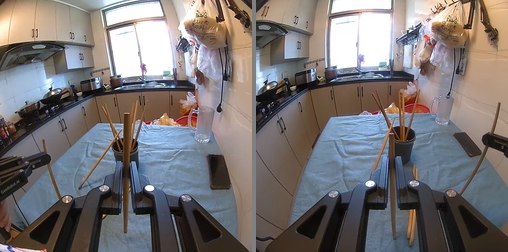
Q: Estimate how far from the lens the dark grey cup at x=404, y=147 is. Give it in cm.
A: 32.3 cm
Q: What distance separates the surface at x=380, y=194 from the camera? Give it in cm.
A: 6.6 cm
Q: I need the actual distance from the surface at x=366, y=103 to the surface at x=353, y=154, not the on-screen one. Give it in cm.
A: 125.3 cm
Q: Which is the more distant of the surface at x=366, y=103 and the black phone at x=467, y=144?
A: the surface at x=366, y=103
